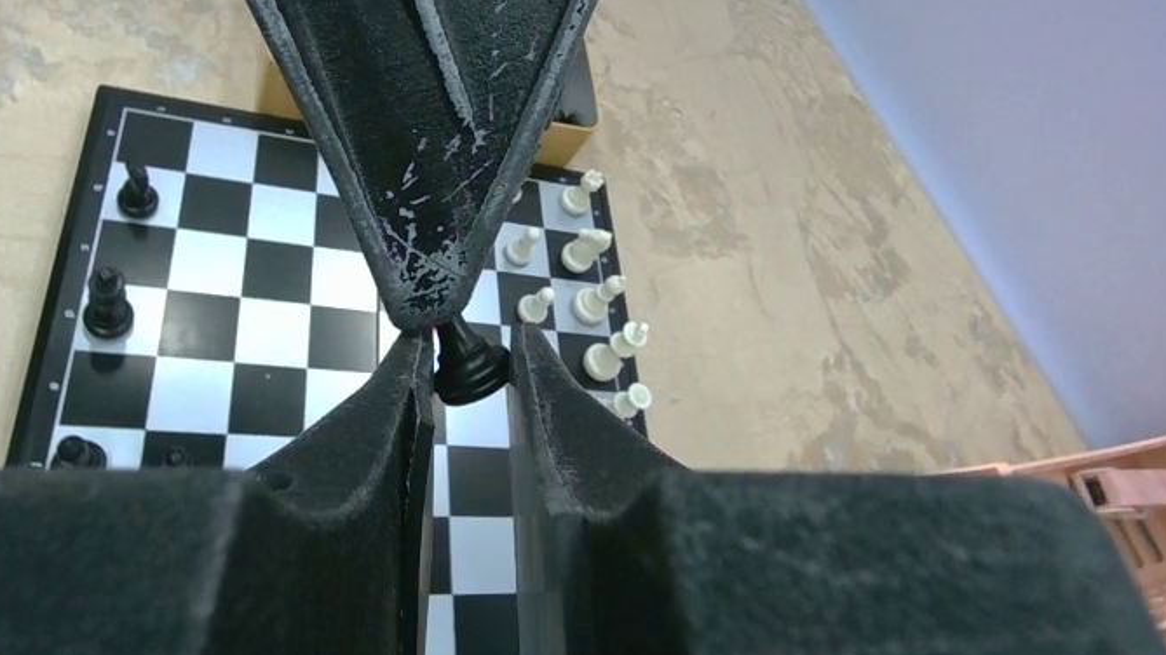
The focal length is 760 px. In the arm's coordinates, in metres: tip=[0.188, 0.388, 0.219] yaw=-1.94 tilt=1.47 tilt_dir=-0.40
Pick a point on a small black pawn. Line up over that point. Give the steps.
Small black pawn: at (473, 373)
Going straight down, the gripper lands at: (305, 548)
Offset right in the picture ≈ -0.003 m
Offset up in the picture ≈ -0.013 m (as if seen from straight overhead; perspective puts the point's pixel above the landing spot)
Picture right, in the arm's axes = (cos(yaw), sin(yaw)) = (cos(-1.94), sin(-1.94)) = (-0.361, -0.933)
Picture up, in the arm's axes = (-sin(yaw), cos(yaw)) = (0.933, -0.361)
Move = offset right · picture right + offset up · picture up = -0.003 · (-0.361, -0.933) + (-0.013) · (0.933, -0.361) = (-0.011, 0.007) m
New position = tip + move = (0.188, 0.388) + (-0.011, 0.007) = (0.177, 0.395) m
Length of the move = √((-0.011)² + 0.007²) = 0.013 m
Lined up before moving (within 0.02 m)? 0.013 < 0.02, so yes
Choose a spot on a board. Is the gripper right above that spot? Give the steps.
Board: at (262, 335)
Going straight down, the gripper lands at: (305, 548)
Offset right in the picture ≈ -0.033 m
Offset up in the picture ≈ 0.085 m
Picture right, in the arm's axes = (cos(yaw), sin(yaw)) = (cos(-1.94), sin(-1.94)) = (-0.361, -0.933)
Picture up, in the arm's axes = (-sin(yaw), cos(yaw)) = (0.933, -0.361)
Move = offset right · picture right + offset up · picture up = -0.033 · (-0.361, -0.933) + 0.085 · (0.933, -0.361) = (0.091, 0.000) m
New position = tip + move = (0.188, 0.388) + (0.091, 0.000) = (0.279, 0.388) m
Length of the move = √(0.091² + 0.000²) = 0.091 m
Lined up (within 0.02 m)? 0.091 ≥ 0.02, so no
